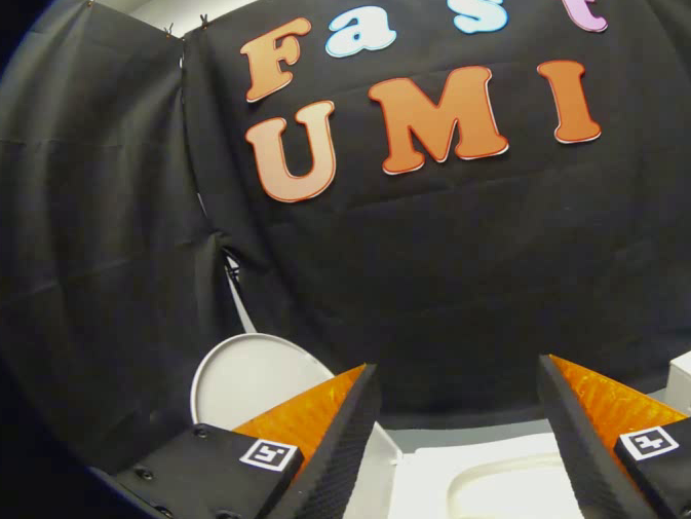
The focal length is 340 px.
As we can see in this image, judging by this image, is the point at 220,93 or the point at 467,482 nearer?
the point at 467,482

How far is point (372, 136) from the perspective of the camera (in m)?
0.972

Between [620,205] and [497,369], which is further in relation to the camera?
[497,369]

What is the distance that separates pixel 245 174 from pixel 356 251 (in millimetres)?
516

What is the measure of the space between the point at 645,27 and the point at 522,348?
156.1 cm

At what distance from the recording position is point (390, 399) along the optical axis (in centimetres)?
134.5

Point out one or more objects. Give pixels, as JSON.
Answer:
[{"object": "bowl", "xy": [498, 496]}, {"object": "toilet lid", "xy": [245, 377]}]

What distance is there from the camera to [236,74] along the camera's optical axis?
3.410ft

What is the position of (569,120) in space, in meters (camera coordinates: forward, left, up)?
(0.782, -0.661, 0.497)

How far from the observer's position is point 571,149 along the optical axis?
2.635ft

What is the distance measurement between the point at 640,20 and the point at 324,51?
1.247 m

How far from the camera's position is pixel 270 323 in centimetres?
138.4

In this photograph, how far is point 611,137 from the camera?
2.444ft

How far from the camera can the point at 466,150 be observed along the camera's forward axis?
89.9 centimetres

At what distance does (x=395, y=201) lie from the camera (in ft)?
3.328

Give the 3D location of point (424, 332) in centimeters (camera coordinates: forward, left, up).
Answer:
(115.2, -26.8, -30.1)

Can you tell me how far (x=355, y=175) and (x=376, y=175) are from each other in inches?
2.61
